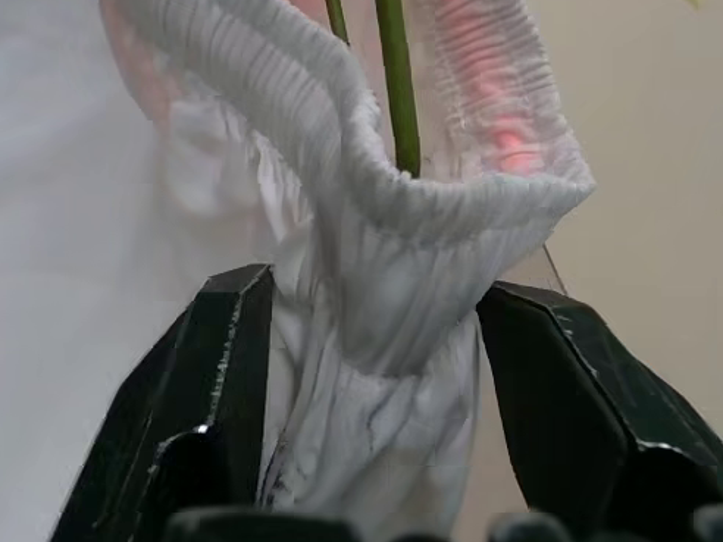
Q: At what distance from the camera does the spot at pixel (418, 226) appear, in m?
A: 0.070
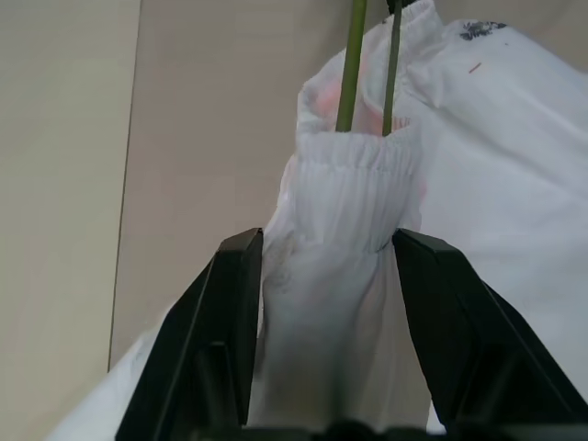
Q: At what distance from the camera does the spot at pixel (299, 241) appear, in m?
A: 0.087
